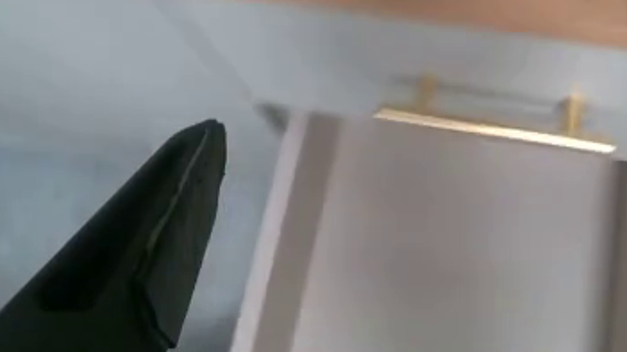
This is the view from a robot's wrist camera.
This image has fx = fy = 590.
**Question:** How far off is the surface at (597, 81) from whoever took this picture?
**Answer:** approx. 308 millimeters

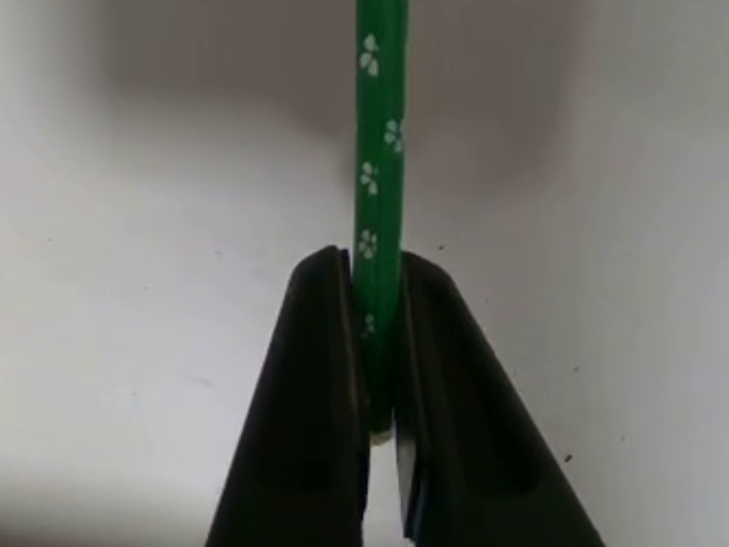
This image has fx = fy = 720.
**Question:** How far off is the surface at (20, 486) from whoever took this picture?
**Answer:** approx. 204 millimeters

